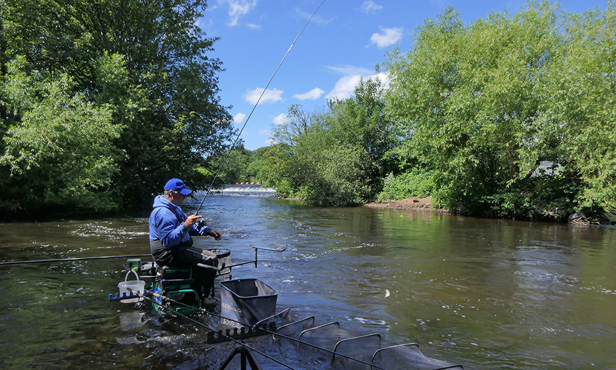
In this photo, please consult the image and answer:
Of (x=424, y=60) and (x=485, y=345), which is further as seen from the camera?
(x=424, y=60)

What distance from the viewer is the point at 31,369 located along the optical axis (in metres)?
3.96

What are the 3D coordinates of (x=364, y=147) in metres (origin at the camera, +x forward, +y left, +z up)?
(37.25, -5.84, 3.82)

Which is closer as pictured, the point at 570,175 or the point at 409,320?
the point at 409,320

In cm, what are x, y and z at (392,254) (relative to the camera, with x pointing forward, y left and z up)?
(1074, -249, -205)

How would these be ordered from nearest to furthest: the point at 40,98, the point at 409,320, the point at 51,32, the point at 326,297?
the point at 409,320, the point at 326,297, the point at 40,98, the point at 51,32

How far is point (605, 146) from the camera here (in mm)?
16203

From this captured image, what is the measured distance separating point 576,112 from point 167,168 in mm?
23271

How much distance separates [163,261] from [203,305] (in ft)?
2.83

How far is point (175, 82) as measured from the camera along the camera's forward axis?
2286 centimetres

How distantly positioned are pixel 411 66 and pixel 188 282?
22519 millimetres

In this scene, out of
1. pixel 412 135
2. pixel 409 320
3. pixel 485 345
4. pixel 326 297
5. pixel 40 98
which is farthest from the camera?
pixel 412 135

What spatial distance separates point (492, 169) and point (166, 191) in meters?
22.2

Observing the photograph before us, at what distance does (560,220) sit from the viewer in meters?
19.6

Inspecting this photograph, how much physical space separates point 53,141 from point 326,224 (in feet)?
41.1

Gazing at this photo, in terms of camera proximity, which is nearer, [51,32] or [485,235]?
[485,235]

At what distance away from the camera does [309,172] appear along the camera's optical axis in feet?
108

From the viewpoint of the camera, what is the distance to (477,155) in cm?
2206

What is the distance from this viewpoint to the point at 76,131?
1592cm

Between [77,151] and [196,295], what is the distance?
14.9 metres

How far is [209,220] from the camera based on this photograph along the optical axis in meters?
18.8

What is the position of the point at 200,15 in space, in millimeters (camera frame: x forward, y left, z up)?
(26047, 7709, 12170)

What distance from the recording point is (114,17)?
2252 cm
